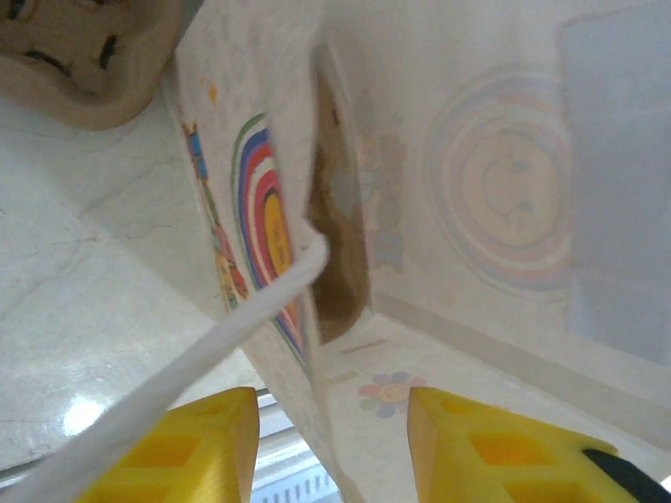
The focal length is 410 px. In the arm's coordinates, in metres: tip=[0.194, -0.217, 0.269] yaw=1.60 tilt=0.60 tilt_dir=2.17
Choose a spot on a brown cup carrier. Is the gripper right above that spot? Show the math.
Brown cup carrier: pixel (82, 62)
Spot straight below the gripper: (162, 259)
Offset right in the picture ≈ -0.042 m
Offset up in the picture ≈ 0.127 m
Picture right, in the arm's axes = (cos(yaw), sin(yaw)) = (cos(1.60), sin(1.60)) = (-0.029, 1.000)
Picture up, in the arm's axes = (-sin(yaw), cos(yaw)) = (-1.000, -0.029)
Move = offset right × picture right + offset up × picture up = -0.042 × (-0.029, 1.000) + 0.127 × (-1.000, -0.029) = (-0.126, -0.046) m
New position = tip + move = (0.194, -0.217) + (-0.126, -0.046) = (0.068, -0.263) m
Length of the move = √((-0.126)² + (-0.046)²) = 0.134 m
Lined up (within 0.02 m)? 0.134 ≥ 0.02, so no
